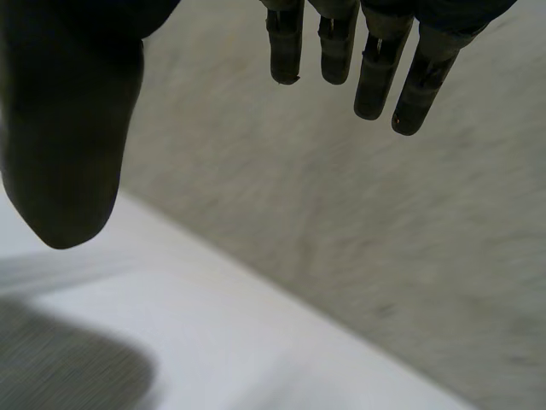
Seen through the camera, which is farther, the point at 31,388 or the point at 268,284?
the point at 268,284

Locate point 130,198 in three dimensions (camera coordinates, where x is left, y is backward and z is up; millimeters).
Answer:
(362, -872, 9)

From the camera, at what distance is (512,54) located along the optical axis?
503mm

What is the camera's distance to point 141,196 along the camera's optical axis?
87.4 centimetres

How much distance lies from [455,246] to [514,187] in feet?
0.404

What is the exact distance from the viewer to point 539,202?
49.3cm

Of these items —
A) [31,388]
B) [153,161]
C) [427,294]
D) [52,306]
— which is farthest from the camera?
[153,161]

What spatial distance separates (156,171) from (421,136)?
0.611 meters

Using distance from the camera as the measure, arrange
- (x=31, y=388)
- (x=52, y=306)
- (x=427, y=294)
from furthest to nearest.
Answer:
(x=427, y=294) > (x=52, y=306) > (x=31, y=388)

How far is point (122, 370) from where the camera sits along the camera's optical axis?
14.63 inches

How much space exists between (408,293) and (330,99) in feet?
1.241

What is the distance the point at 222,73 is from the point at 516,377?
2.538 ft

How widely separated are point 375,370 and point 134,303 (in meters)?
0.391

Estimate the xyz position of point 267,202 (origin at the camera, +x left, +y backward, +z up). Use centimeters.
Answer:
(0.5, -70.4, 0.0)

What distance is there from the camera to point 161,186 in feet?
2.755

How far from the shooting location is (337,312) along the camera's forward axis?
0.641 m

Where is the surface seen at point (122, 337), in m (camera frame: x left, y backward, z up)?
(0.183, -0.414, -0.168)

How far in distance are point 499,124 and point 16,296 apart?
72.0cm

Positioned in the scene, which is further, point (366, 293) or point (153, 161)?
point (153, 161)

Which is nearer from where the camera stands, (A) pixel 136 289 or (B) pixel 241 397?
(B) pixel 241 397

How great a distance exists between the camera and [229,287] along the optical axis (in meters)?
0.627

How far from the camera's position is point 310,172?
65.9 centimetres

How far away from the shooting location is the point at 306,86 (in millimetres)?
658
